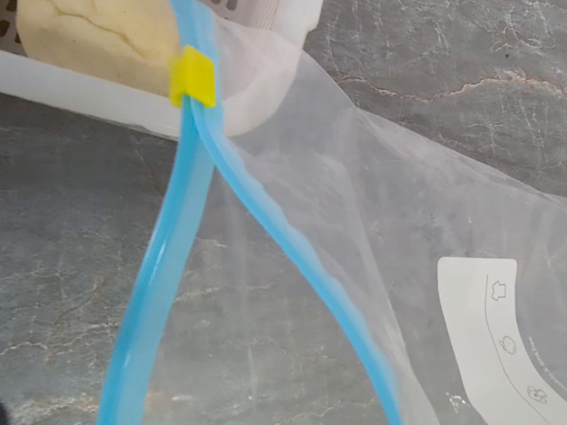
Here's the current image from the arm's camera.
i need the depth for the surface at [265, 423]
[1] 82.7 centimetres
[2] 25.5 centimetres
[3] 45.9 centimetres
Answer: [2]
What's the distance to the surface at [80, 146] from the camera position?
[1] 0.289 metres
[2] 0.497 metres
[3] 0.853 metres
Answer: [1]
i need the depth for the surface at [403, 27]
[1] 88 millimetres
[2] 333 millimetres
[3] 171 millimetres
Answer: [2]
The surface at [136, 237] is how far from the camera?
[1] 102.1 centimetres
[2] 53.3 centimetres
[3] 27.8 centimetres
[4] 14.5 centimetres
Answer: [3]
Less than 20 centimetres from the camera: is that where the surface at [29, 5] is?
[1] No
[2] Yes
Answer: [1]
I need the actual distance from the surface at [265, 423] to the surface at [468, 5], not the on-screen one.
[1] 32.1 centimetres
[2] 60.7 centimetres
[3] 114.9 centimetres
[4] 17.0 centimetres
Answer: [1]
